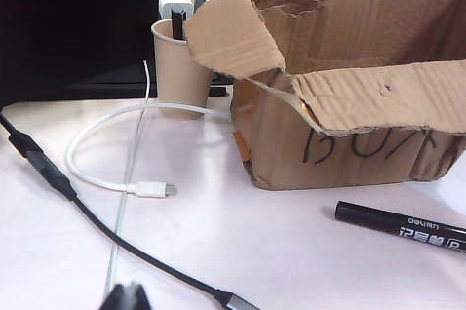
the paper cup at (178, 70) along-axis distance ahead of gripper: 0.351 m
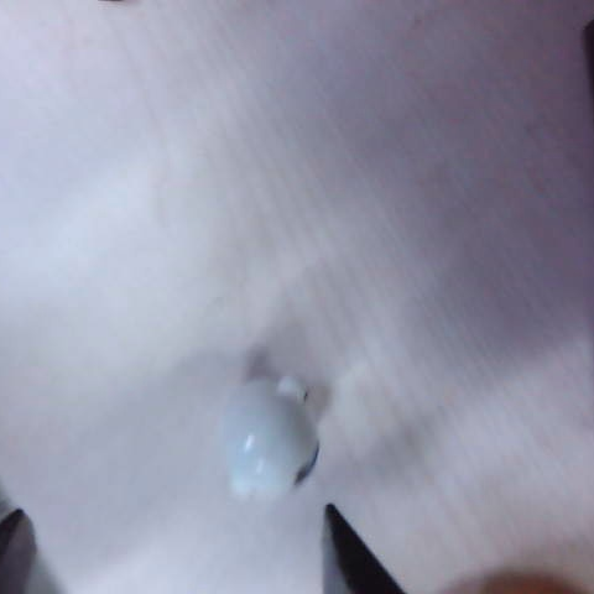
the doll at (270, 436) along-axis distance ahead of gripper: 0.019 m
